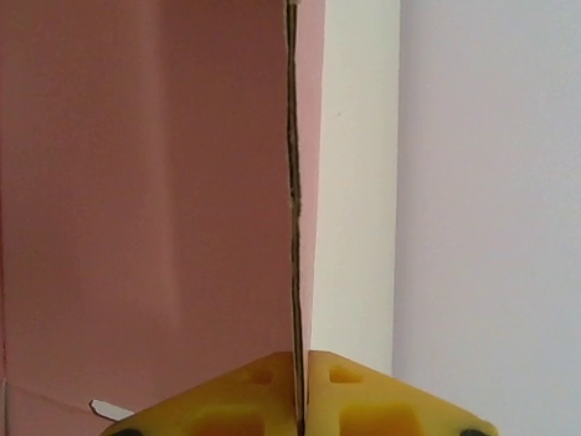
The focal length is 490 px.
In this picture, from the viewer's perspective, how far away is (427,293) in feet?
1.940

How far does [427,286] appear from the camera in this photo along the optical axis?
1.931 feet

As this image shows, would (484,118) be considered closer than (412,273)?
Yes

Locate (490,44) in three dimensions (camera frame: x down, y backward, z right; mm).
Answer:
(-177, -479, 204)

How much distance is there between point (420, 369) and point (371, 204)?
0.932ft

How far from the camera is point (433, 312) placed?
594mm

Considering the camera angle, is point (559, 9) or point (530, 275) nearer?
point (559, 9)

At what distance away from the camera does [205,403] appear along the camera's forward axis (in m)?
0.074

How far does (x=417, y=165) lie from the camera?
1.807ft

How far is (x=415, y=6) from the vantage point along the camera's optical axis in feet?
1.635

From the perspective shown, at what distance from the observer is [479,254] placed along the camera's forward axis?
54.6cm

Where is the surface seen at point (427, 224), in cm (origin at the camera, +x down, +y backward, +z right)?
(0.7, -56.7, 16.0)

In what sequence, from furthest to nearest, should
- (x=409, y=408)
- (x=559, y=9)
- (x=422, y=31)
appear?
(x=422, y=31) → (x=559, y=9) → (x=409, y=408)

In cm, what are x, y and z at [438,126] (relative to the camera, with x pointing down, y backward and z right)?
(-10.1, -52.8, 16.3)

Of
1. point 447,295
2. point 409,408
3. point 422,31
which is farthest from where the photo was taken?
point 447,295

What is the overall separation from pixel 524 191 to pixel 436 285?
0.151 metres

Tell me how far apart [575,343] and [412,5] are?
400 millimetres

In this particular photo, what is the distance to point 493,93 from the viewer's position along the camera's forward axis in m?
0.492

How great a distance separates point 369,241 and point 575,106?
0.240 metres

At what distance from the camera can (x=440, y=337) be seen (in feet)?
1.965

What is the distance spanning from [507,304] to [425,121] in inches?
8.89

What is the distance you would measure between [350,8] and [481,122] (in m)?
0.226
